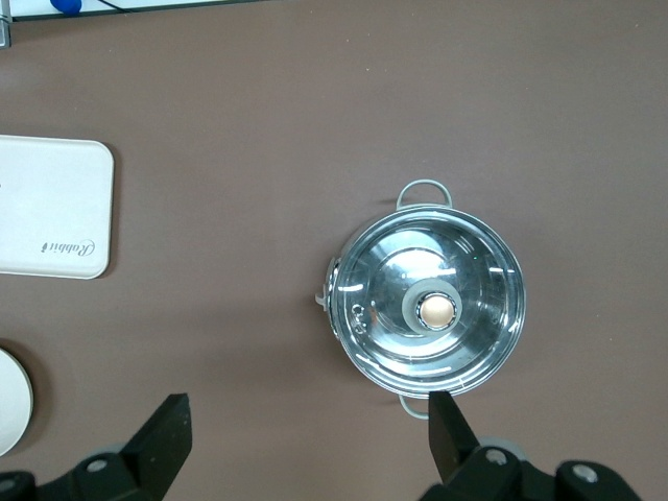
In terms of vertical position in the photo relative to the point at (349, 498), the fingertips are further up.
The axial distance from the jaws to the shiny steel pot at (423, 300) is 295 mm.
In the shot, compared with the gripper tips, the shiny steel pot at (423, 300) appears higher.
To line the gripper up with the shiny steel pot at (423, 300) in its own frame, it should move 112 mm right and 29 mm down.
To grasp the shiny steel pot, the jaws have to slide right.
